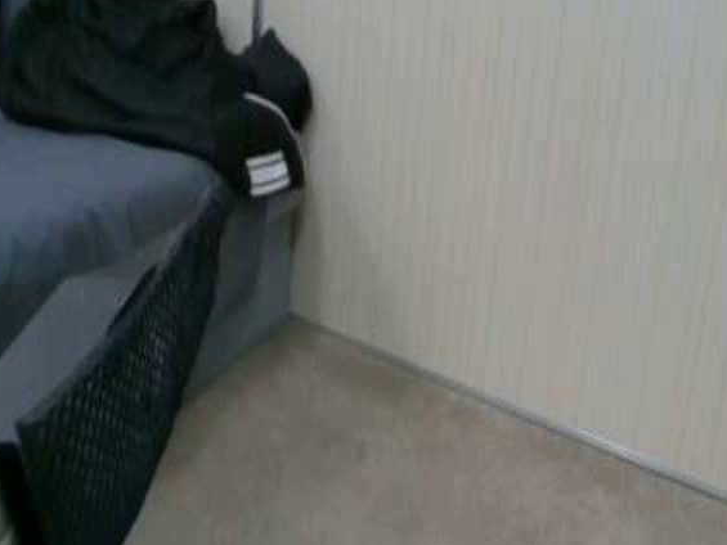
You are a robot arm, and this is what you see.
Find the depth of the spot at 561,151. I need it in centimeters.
Around 91.9 cm.
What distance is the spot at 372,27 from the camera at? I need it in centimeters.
Around 103.8 cm.
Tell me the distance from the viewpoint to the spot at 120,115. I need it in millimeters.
Around 975 mm.
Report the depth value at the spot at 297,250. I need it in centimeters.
Around 119.9 cm.
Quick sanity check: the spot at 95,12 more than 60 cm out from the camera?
Yep.
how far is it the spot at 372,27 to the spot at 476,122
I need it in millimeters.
Around 215 mm.
